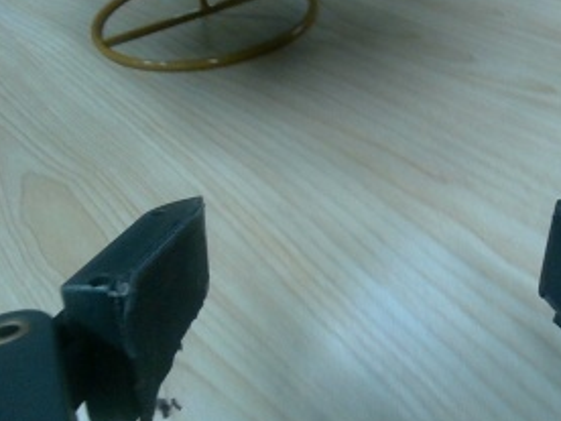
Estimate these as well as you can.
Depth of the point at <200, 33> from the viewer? 31.4 centimetres
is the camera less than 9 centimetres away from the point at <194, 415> No
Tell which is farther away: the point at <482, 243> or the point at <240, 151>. The point at <240, 151>
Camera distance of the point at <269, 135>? 22.8 centimetres
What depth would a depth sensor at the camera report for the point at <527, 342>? 13.9 centimetres
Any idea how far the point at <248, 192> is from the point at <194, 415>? 9.6 centimetres
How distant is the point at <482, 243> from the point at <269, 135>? 11.6 centimetres
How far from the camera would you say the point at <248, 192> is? 20.2 centimetres
